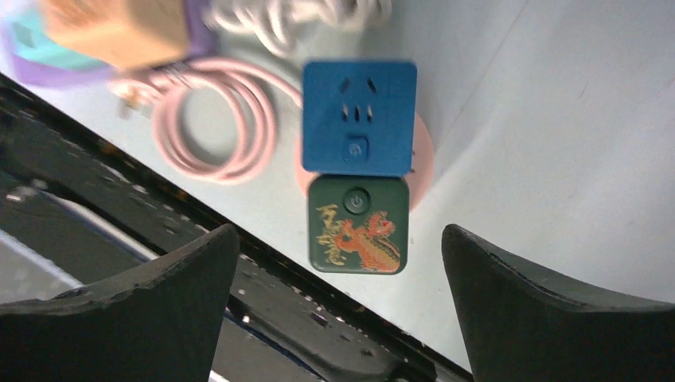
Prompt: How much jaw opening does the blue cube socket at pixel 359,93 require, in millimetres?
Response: 58

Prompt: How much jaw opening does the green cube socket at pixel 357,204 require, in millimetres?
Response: 55

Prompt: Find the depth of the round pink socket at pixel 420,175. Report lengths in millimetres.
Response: 268

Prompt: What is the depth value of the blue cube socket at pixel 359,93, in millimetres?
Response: 176

